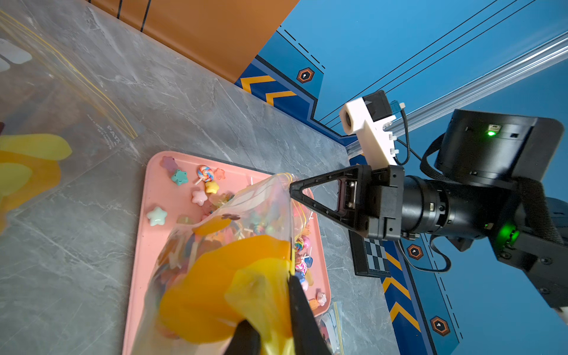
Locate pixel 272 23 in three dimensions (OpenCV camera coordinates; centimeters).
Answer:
(-1.1, -27.9, 39.1)

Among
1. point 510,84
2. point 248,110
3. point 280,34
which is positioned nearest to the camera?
point 280,34

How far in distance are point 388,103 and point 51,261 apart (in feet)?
1.236

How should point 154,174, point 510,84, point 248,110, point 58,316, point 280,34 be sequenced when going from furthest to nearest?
1. point 510,84
2. point 248,110
3. point 280,34
4. point 154,174
5. point 58,316

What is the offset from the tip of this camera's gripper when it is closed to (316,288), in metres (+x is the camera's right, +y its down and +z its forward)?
(0.083, 0.182, 0.336)

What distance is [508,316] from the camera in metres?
0.505

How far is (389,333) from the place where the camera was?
1.909ft

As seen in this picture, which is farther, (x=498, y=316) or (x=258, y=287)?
(x=498, y=316)

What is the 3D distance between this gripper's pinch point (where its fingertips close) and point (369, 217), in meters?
0.123

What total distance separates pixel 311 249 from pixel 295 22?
0.456 meters

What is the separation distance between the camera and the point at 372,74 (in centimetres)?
54.1

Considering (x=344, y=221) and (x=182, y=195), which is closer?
(x=344, y=221)

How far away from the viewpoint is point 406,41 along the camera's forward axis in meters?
0.466

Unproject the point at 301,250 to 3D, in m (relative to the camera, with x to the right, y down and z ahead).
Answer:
(0.052, 0.155, 0.432)

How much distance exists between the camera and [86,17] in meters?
0.297

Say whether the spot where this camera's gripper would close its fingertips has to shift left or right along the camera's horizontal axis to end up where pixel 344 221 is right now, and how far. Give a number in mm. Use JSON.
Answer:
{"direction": "right", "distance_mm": 71}

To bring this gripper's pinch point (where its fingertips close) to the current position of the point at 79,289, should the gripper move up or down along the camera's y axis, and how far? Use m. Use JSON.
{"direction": "down", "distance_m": 0.060}

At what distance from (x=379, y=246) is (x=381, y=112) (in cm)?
55.5

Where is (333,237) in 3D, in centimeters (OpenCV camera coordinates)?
(15.4, 16.2, 54.9)

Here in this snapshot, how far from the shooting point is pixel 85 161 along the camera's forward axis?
9.38 inches

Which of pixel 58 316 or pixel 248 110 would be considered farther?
pixel 248 110

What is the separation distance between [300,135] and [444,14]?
1.308 ft

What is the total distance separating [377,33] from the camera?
0.440 m

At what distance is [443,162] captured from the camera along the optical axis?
20.6cm

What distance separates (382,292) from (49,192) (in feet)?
2.589

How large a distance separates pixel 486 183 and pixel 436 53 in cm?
48.5

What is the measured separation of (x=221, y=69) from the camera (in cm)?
46.8
